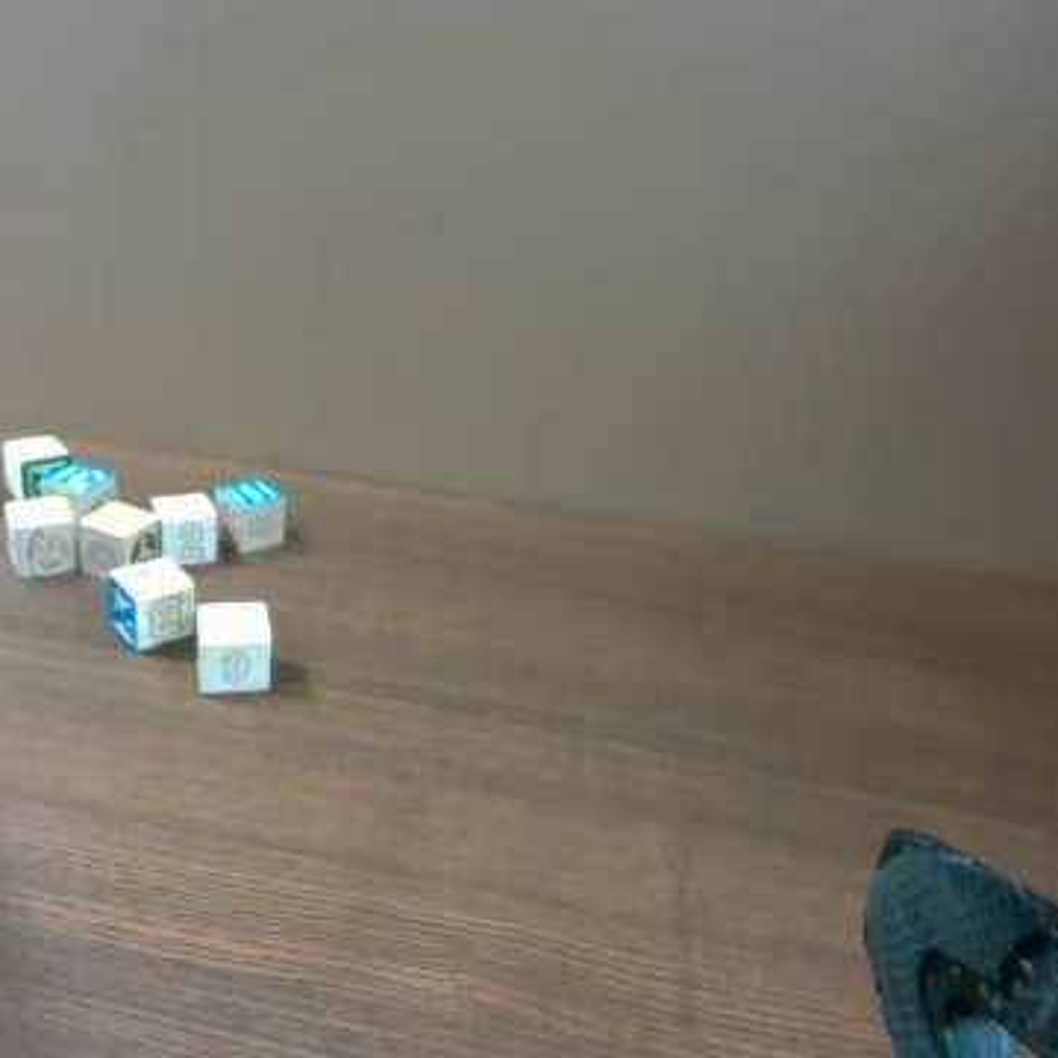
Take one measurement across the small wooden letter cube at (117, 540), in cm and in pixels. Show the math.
True size: about 3.8 cm
Edge pixels: (80, 540), (157, 540)
Size in pixels = 157 - 80 = 77 px
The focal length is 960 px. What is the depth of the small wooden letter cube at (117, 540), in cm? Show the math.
Depth = focal length * true size / size in pixels = 960 * 3.8 / 77 = 47.4 cm
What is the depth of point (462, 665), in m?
0.456
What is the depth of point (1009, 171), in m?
0.519
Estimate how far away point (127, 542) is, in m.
0.478
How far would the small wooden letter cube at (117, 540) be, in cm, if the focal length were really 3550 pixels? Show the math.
Depth = focal length * true size / size in pixels = 3550 * 3.8 / 77 = 175.2 cm
